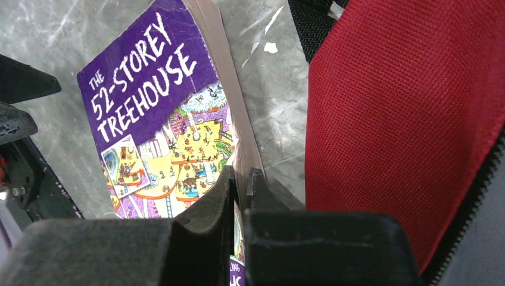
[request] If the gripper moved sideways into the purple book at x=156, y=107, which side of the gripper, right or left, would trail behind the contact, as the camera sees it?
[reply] right
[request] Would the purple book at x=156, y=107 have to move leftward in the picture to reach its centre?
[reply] no
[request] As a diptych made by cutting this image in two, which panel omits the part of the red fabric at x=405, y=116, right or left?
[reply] left
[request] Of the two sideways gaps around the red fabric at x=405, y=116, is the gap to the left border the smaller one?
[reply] no
